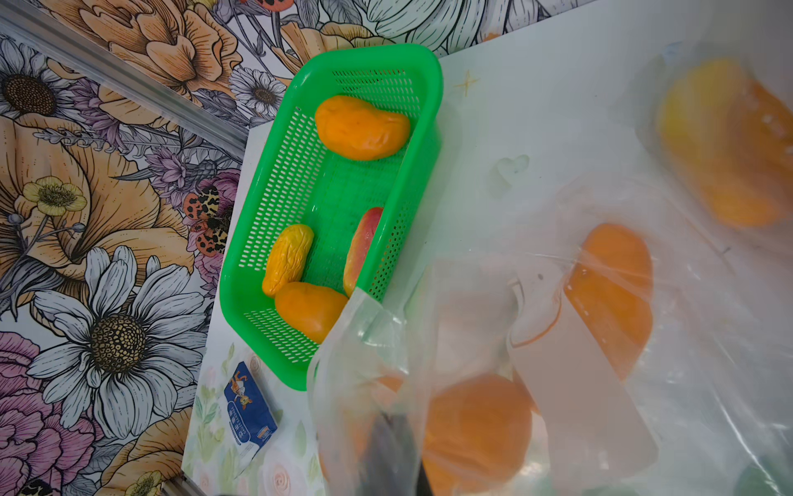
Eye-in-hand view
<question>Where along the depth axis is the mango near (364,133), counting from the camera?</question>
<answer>approximately 36.4 centimeters</answer>
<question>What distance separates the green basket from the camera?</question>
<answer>approximately 46.4 centimeters</answer>
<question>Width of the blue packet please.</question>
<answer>approximately 7.0 centimeters</answer>
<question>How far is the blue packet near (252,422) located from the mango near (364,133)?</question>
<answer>approximately 42.7 centimeters</answer>
